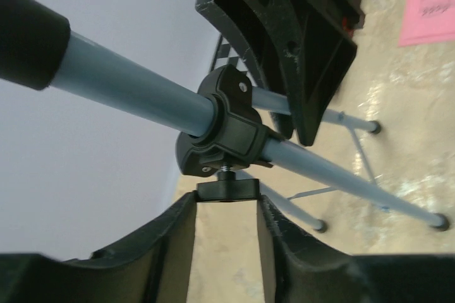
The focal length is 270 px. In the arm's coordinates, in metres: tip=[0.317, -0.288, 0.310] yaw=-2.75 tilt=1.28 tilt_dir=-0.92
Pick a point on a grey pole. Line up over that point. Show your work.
Grey pole: pixel (127, 88)
Spot straight below the gripper: (379, 228)
Gap right in the image ≈ 0.022 m (as if seen from straight overhead; perspective puts the point's pixel left of the landing spot)
Gap up in the image ≈ 0.024 m
Image right, in the arm's axes = (cos(yaw), sin(yaw)) = (cos(-2.75), sin(-2.75)) = (-0.924, -0.382)
Image up, in the arm's axes = (-sin(yaw), cos(yaw)) = (0.382, -0.924)
Move = gap right × image right + gap up × image up = 0.022 × (-0.924, -0.382) + 0.024 × (0.382, -0.924) = (-0.011, -0.031) m
New position = tip + move = (0.317, -0.288) + (-0.011, -0.031) = (0.306, -0.319) m
Length of the move = √((-0.011)² + (-0.031)²) = 0.033 m
Already lined up (within 0.02 m)? 0.033 ≥ 0.02, so no
